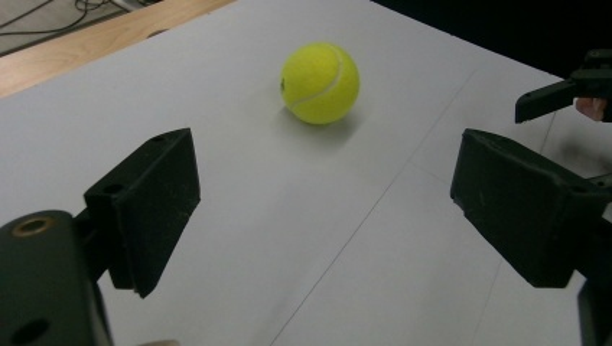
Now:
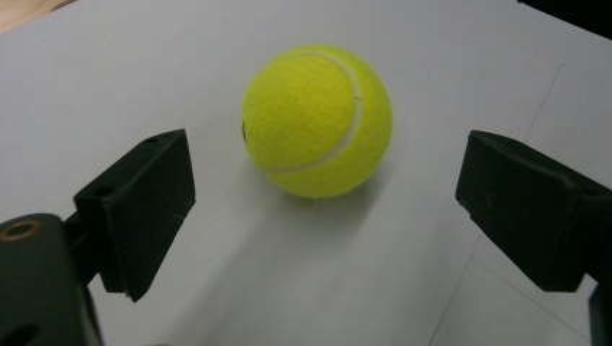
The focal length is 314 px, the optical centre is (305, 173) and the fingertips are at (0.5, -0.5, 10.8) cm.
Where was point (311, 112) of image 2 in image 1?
[318, 68]
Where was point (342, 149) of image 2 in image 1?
[333, 86]
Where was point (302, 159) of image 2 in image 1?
[314, 91]
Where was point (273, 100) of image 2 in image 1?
[300, 63]
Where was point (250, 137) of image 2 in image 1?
[287, 84]
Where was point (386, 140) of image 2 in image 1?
[356, 87]
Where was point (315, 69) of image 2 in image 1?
[320, 49]
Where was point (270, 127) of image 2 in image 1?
[298, 76]
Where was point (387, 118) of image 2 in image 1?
[355, 75]
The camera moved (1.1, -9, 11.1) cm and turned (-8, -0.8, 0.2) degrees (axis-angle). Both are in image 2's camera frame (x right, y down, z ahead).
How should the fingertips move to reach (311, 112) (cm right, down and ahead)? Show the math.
Same point in image 1: (318, 68)
Lens distortion: small
With the camera's turn undone = (318, 68) rotated by (8, 0.8, -0.2) degrees = (323, 16)
Disparity in y = 16 − 112 = -96 px
Pixels from centre = 16 − 173 = -157 px
Depth = (focal length × move down − pixels from centre × move ahead) / disparity = (314 × (-9) − (-157) × 11.1) / (-96) = (-2826 − (-1742.7)) / (-96) = -1083.3 / (-96) = 11.3 cm
Right of the camera = (x − centre x) × depth / focal length = (311 − 305) × 11.3 / 314 = 0.2 cm
Down from the camera = (y − centre y) × depth / focal length = (112 − 173) × 11.3 / 314 = -2.2 cm
From the fingertips = (right, down, depth) − fingertips = (0.2, -2.2, 11.3) − (0.5, -0.5, 10.8) = (-0.3, -1.7, 0.5) cm
Would the fingertips close on that exact spot? maybe
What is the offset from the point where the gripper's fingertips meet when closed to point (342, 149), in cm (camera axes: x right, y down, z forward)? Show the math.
Same point in image 1: (333, 86)
Lens distortion: small
With the camera's turn undone = (333, 86) rotated by (8, 0.8, -0.2) degrees = (339, 36)
Disparity in y = 36 − 149 = -113 px
Pixels from centre = 36 − 173 = -137 px
Depth = (focal length × move down − pixels from centre × move ahead) / disparity = (314 × (-9) − (-137) × 11.1) / (-113) = (-2826 − (-1520.7)) / (-113) = -1305.3 / (-113) = 11.6 cm
Right of the camera = (x − centre x) × depth / focal length = (342 − 305) × 11.6 / 314 = 1.4 cm
Down from the camera = (y − centre y) × depth / focal length = (149 − 173) × 11.6 / 314 = -0.9 cm
From the fingertips = (right, down, depth) − fingertips = (1.4, -0.9, 11.6) − (0.5, -0.5, 10.8) = (0.9, -0.4, 0.8) cm
Would the fingertips close on that exact spot? maybe
